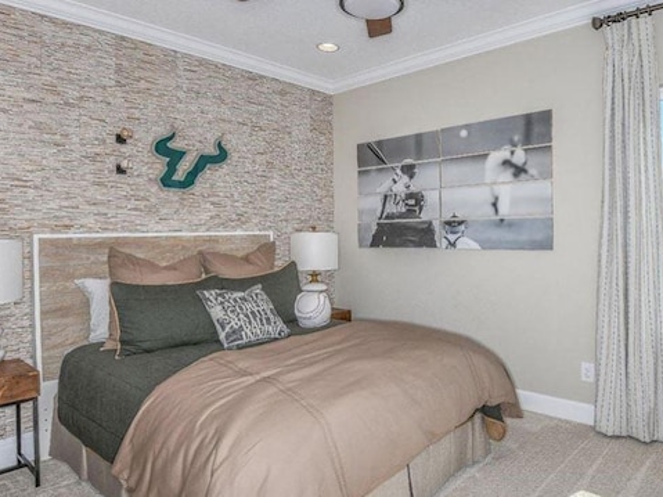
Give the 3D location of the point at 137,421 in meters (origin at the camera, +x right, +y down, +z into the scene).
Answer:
(-0.79, 0.71, 2.05)

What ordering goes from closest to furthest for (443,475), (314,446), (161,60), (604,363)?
(314,446) → (443,475) → (604,363) → (161,60)

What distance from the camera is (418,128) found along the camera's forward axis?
395 centimetres

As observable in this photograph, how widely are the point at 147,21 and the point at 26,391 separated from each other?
2.38 m

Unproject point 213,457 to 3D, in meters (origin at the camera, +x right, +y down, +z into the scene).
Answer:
(-0.38, 0.68, 1.61)

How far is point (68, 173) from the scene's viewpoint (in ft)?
10.2

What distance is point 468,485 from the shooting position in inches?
93.7

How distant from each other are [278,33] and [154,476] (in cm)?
289

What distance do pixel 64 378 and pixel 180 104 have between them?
1.99 meters

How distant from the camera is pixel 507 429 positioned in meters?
2.85

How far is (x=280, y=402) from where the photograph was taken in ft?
5.89

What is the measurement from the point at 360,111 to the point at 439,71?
0.88 meters

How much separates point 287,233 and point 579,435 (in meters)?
2.74

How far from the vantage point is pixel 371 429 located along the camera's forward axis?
185 cm

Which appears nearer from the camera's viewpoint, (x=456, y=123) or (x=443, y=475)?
(x=443, y=475)

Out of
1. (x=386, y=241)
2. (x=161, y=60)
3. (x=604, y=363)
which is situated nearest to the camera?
(x=604, y=363)

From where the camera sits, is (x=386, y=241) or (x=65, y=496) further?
(x=386, y=241)

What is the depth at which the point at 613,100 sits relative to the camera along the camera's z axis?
9.29ft

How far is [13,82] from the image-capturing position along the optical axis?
2.90 metres

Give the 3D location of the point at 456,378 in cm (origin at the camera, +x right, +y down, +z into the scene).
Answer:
(62, 64, 234)

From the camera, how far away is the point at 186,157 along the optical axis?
3.65 metres

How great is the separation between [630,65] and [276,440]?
288 cm
